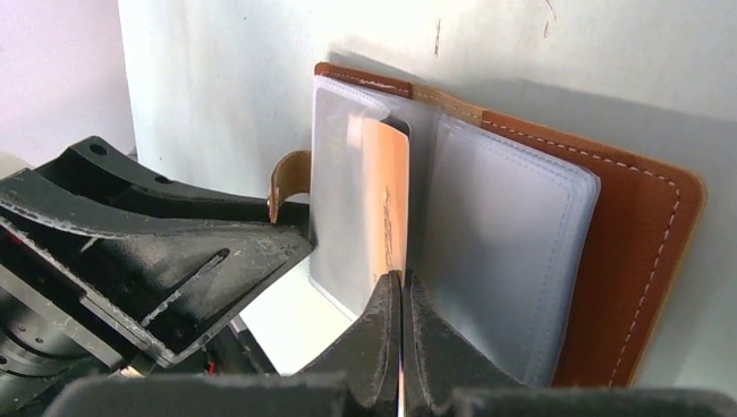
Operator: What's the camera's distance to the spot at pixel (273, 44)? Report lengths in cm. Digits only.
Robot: 24.8
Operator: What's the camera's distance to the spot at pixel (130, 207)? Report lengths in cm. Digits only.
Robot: 23.8
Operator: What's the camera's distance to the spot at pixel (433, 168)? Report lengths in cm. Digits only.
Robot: 15.3
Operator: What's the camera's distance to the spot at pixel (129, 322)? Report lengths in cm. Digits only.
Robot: 21.1
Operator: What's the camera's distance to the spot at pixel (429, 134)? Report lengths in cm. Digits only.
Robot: 15.3
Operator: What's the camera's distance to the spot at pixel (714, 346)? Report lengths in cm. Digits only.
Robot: 9.7
